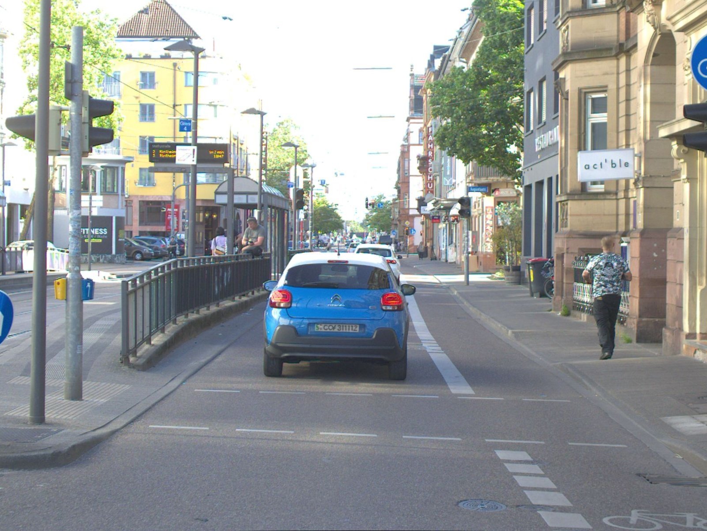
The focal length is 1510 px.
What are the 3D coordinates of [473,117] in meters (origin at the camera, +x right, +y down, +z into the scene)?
(4.75, -5.84, 60.08)

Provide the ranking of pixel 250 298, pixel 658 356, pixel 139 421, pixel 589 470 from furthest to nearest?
1. pixel 250 298
2. pixel 658 356
3. pixel 139 421
4. pixel 589 470

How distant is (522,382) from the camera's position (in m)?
17.2

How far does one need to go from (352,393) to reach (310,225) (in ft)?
126

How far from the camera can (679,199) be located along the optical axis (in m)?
24.6

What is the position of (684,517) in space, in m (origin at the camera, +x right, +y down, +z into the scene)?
(1.79, 1.35, 8.18)

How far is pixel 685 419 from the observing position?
13825 mm

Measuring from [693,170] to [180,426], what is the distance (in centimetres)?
1209

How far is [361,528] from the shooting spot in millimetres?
7509

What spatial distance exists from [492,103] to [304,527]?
56.0 metres

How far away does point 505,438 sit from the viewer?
1178 cm

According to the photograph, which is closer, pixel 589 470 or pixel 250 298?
pixel 589 470

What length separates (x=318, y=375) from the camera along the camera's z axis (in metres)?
17.4

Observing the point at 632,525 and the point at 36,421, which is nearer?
the point at 632,525

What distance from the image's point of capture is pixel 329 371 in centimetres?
1806

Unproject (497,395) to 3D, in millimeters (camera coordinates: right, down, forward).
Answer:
(1501, 1339, 15770)

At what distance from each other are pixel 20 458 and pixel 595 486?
3616 millimetres

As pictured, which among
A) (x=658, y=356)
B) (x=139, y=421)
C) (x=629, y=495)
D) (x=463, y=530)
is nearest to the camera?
(x=463, y=530)

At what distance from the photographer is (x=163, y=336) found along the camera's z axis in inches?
751

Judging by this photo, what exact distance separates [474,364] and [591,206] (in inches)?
517

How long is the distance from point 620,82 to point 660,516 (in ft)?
80.0

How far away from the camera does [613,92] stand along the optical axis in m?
31.9
